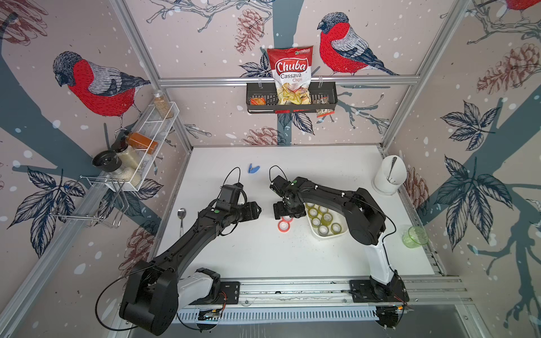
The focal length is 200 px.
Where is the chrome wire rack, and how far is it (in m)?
(93, 200), 0.592 m
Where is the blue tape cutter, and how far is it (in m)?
(251, 170), 1.094 m
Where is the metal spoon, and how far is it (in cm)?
(182, 212), 93.3 cm
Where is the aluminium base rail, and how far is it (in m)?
(252, 292), 0.760 m
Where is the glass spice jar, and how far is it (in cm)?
(164, 108), 86.7 cm
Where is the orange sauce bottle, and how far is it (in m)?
(135, 140), 0.723 m
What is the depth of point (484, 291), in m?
0.684
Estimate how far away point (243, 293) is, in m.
0.757
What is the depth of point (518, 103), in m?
0.572
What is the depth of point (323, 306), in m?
0.724
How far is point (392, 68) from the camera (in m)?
0.927
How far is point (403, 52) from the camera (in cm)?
88.0
